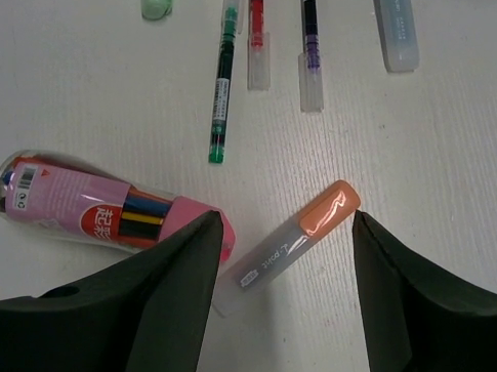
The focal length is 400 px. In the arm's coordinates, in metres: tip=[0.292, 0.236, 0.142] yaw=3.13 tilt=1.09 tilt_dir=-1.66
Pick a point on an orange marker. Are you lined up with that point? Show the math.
Orange marker: at (297, 235)
Spot straight below the gripper: (267, 236)
Error right in the picture: about 0.019 m
Error up in the picture: about 0.001 m
Picture right, in the arm's axes = (cos(yaw), sin(yaw)) = (cos(3.13), sin(3.13)) = (-1.000, 0.012)
Picture up, in the arm's axes = (-sin(yaw), cos(yaw)) = (-0.012, -1.000)
Move = error right * picture right + error up * picture up = 0.019 * (-1.000, 0.012) + 0.001 * (-0.012, -1.000) = (-0.019, -0.001) m
Target = tip + move = (0.292, 0.236) + (-0.019, -0.001) = (0.273, 0.235) m
Length of the move = sqrt((-0.019)^2 + (-0.001)^2) = 0.019 m
Lined up (within 0.02 m)? 0.019 < 0.02, so yes
